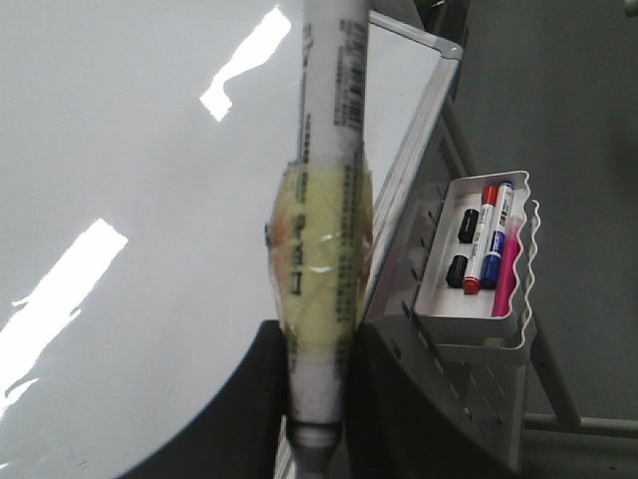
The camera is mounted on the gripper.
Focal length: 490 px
Prompt: How far away from the viewer does the spot at column 467, row 321 sit? Reply in plain English.
Response: From the viewpoint of this photo, the spot at column 467, row 321 is 42.9 cm away.

Prompt: Give me the range from the camera to the spot at column 19, row 385. Reply in plain English.
Response: Measured from the camera, the spot at column 19, row 385 is 21.0 cm away.

Prompt: Give me the depth of the spot at column 377, row 200. Reply in plain English.
Response: Seen from the camera, the spot at column 377, row 200 lies at a depth of 32.4 cm.

Prompt: Where along the depth axis is the spot at column 178, row 315, counting from the camera? Reply in plain English.
Response: The range from the camera to the spot at column 178, row 315 is 24.4 cm.

Prompt: Give me the depth of the spot at column 583, row 38. Reply in plain English.
Response: The spot at column 583, row 38 lies at roughly 194.4 cm from the camera.

Prompt: If I'm looking through this camera, how far away is the spot at column 490, row 48? Reply in plain English.
Response: Relative to the camera, the spot at column 490, row 48 sits at a depth of 183.1 cm.

Prompt: So how far is the spot at column 377, row 200 from the spot at column 583, row 38? Reply in plain English.
Response: From the spot at column 377, row 200 to the spot at column 583, row 38 it is 202.5 cm.

Prompt: Could you estimate how far the spot at column 47, row 314 is from the camera? Reply in plain English.
Response: Along the camera's viewing axis, the spot at column 47, row 314 is 22.9 cm out.

